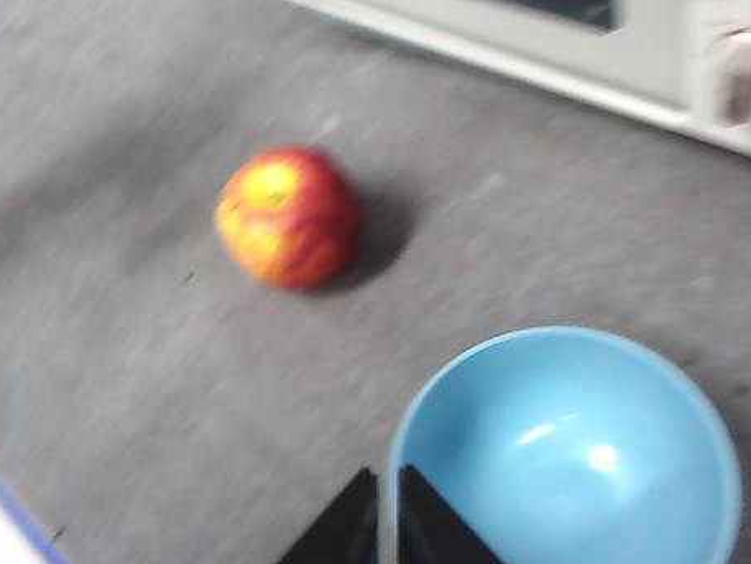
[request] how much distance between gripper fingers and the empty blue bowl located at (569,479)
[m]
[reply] It's 0.212 m.
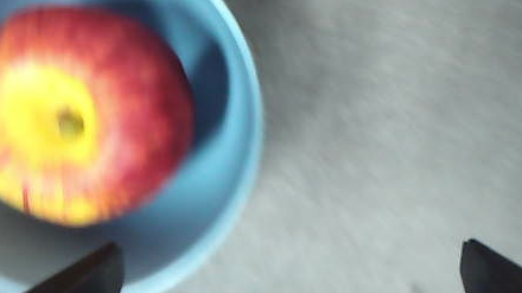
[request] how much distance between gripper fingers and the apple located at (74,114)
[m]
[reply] It's 0.085 m.
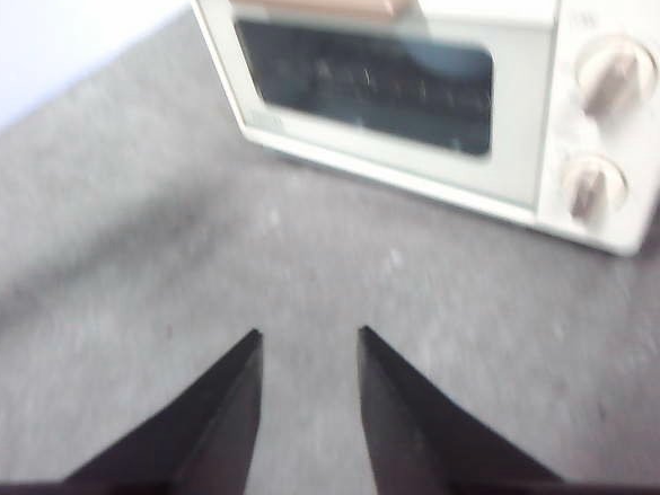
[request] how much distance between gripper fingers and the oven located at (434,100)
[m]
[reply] It's 0.264 m.
